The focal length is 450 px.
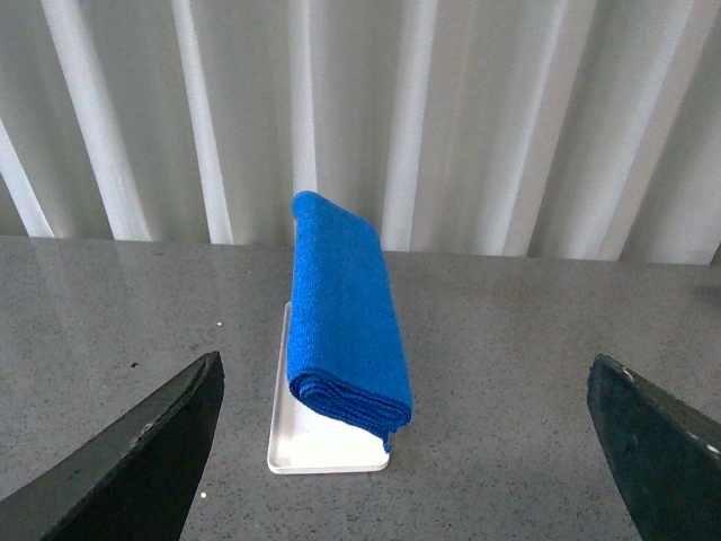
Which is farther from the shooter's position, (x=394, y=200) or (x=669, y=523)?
(x=394, y=200)

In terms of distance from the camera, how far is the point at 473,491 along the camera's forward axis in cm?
38.3

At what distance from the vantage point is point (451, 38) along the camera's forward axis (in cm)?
56.3

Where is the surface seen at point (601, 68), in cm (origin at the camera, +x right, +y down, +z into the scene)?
(32.9, -28.6, 60.9)

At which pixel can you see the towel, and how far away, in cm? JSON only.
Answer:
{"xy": [344, 316], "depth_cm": 35.6}

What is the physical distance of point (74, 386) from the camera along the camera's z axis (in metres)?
0.464

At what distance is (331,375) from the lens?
0.304 meters

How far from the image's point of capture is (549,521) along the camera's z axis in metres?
0.363

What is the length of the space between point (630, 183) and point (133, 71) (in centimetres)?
72.5

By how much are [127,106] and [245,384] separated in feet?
1.409

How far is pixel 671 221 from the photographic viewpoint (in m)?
0.734

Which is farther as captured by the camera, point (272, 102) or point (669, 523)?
point (272, 102)

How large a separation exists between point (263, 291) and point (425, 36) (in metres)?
0.391

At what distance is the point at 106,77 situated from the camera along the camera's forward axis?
58.5 cm

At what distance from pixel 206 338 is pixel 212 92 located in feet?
1.043

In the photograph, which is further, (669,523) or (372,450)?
(372,450)

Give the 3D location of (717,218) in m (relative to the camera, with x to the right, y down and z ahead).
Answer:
(0.566, -0.094, 0.708)

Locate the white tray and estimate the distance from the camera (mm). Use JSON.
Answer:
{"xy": [326, 434], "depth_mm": 426}

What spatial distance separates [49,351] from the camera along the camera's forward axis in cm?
50.8
